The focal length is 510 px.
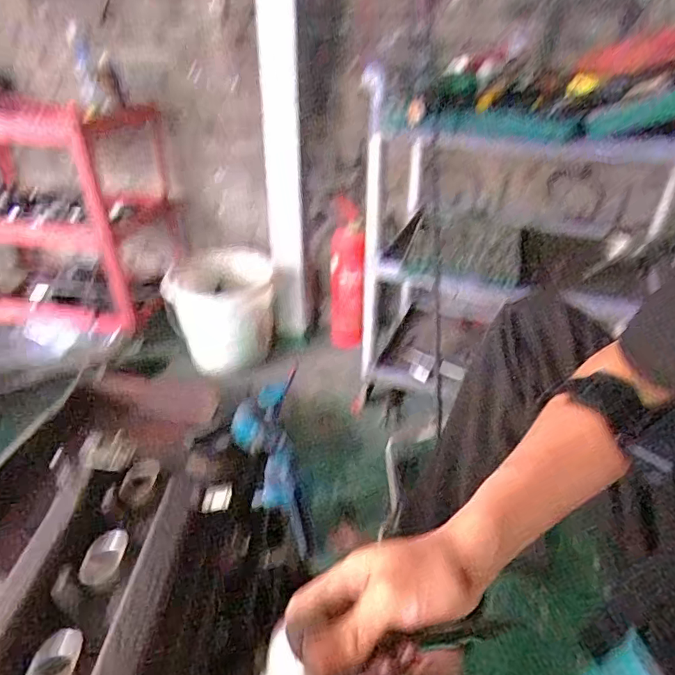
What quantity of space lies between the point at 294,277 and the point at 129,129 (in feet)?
3.37

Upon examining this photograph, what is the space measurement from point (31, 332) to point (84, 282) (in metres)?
0.28

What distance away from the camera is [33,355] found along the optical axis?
199.9 centimetres

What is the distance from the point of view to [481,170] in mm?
1721

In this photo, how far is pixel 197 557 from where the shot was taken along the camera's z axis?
1.498 ft

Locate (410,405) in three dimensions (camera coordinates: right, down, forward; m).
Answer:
(0.239, 0.221, 1.646)

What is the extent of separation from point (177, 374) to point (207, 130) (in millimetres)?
1335

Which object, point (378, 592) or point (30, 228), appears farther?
point (30, 228)

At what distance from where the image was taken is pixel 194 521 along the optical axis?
1.530 ft

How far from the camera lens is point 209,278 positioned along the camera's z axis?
6.039 ft

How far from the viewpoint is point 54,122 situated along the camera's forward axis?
1.82 m

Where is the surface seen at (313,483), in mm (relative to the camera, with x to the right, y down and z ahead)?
(-60, 363, 1256)

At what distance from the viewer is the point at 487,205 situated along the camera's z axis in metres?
1.70

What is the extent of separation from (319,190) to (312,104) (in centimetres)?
31.3

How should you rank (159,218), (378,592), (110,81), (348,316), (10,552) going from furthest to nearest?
(159,218) > (110,81) > (348,316) > (10,552) > (378,592)

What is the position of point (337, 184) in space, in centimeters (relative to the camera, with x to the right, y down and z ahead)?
(-0.1, -60.1, 198.0)

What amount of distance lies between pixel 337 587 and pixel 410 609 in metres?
0.05

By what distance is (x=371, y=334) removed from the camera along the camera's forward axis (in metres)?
1.47

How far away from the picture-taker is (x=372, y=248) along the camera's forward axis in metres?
1.35

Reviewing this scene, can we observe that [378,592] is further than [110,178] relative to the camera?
No

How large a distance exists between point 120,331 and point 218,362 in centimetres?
41.1

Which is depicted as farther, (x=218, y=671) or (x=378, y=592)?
(x=218, y=671)

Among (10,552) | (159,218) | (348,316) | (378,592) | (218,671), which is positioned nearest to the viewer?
(378,592)
